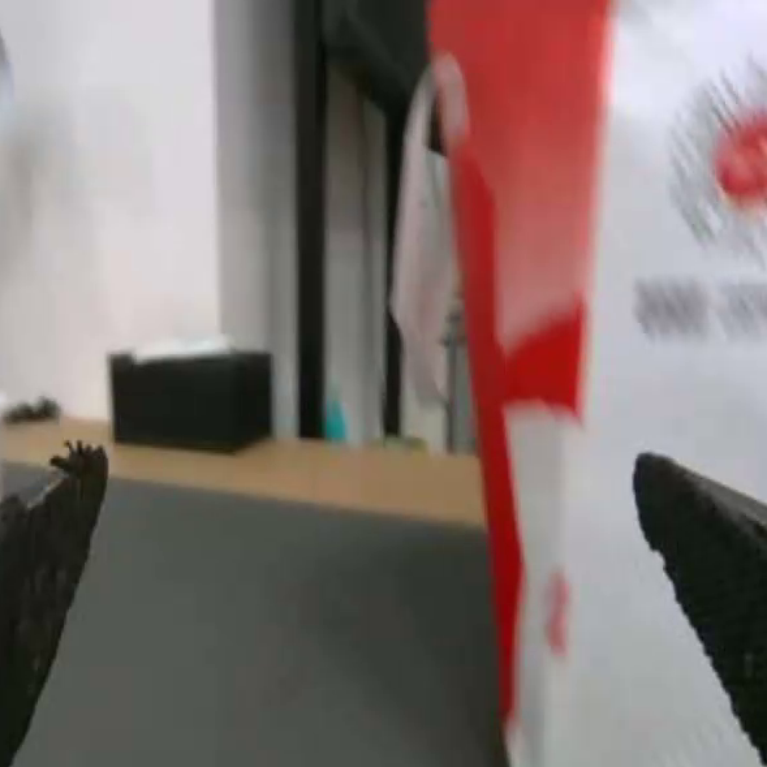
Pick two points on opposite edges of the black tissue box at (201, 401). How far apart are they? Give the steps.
Actual size ≈ 22.3 cm
Endpoints: (111, 401), (271, 401)
Size in pixels = 271 - 111 = 160 px
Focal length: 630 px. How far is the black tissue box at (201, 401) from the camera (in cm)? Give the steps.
Distance from the camera = focal length × actual size / size in pixels = 630 × 22.3 / 160 = 87.8 cm
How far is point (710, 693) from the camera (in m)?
0.22
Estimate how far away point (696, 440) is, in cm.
21.3
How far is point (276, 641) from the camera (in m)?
0.41
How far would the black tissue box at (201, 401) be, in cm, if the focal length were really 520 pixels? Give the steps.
Distance from the camera = focal length × actual size / size in pixels = 520 × 22.3 / 160 = 72.5 cm
